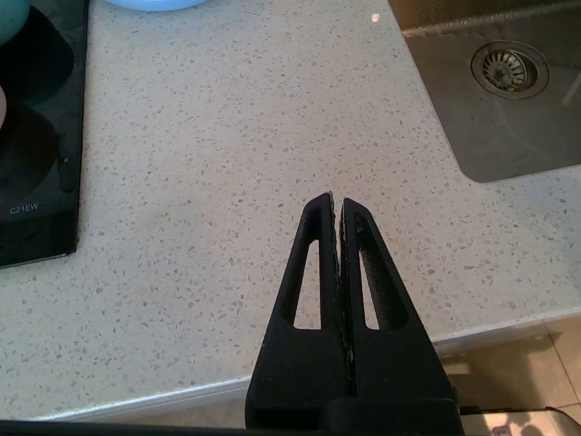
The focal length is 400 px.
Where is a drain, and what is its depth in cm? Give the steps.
Position in the image: (509, 65)
Edges: (471, 69), (548, 69)
Apparent size = 548 − 471 = 77 px
Real size ≈ 6.4 cm
Distance = focal length × real size / apparent size = 400 × 6.4 / 77 = 33.2 cm
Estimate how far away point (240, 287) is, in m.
0.271
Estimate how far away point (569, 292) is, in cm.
25.7
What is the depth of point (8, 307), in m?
0.274
